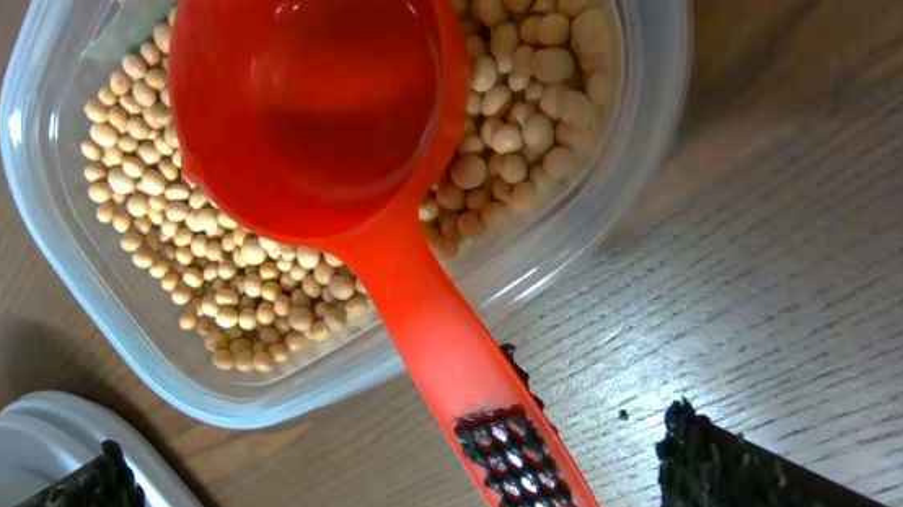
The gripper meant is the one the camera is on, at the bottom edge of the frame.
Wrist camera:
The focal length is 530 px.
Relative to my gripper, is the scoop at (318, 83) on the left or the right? left
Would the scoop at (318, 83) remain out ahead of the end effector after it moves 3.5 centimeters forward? yes
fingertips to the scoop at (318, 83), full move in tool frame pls left 1.5 centimeters; up 6.4 centimeters; forward 6.5 centimeters
